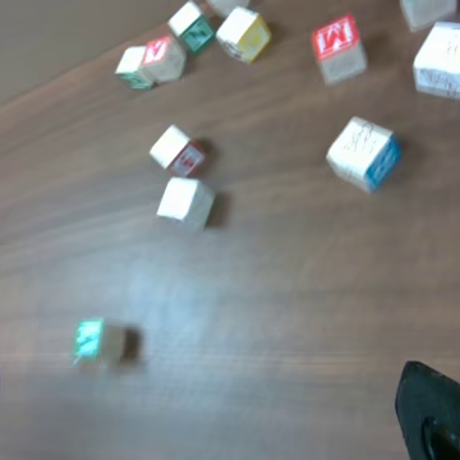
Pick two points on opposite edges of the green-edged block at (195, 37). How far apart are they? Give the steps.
Physical span ~ 3.0 cm
Endpoints: (187, 45), (210, 25)
Apparent span = sqrt((210 - 187)**2 + (45 - 25)**2) = 30 px
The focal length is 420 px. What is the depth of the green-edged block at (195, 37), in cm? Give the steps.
Depth = focal length * physical span / apparent span = 420 * 3.0 / 30 = 42.0 cm
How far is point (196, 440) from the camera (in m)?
0.295
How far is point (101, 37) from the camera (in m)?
0.508
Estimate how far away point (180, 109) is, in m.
0.413
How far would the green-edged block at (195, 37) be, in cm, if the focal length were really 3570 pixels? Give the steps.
Depth = focal length * physical span / apparent span = 3570 * 3.0 / 30 = 357.0 cm
